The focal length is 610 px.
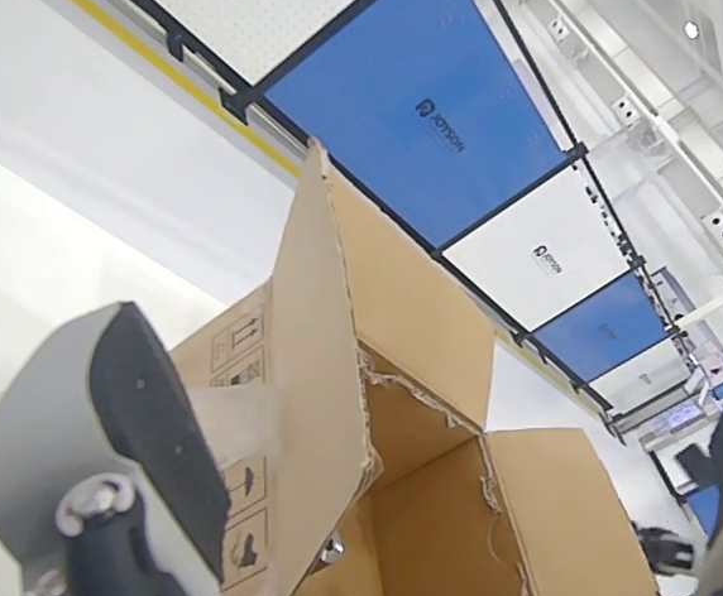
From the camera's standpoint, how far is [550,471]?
600 millimetres

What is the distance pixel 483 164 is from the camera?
2.983 metres

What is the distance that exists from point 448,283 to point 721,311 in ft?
20.553

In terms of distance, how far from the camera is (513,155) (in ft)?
9.760

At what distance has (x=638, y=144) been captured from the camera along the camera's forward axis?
20.488 ft

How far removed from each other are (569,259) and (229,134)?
2158 mm

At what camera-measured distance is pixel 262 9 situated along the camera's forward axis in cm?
230.2

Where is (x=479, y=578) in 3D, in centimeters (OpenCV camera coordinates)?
(11.0, 26.6, 54.8)

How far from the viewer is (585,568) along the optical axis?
533mm

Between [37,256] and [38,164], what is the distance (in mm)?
1204

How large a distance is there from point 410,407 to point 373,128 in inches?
92.83

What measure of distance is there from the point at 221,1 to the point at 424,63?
825mm

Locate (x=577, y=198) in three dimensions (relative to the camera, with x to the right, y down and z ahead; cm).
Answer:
(119.1, -55.3, 324.3)

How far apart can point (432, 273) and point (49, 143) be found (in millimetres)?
1400

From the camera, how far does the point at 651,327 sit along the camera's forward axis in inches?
167.77

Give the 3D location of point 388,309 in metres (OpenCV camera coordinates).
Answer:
(0.025, 0.011, 0.536)

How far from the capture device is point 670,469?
515.3 centimetres

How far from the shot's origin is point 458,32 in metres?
2.487
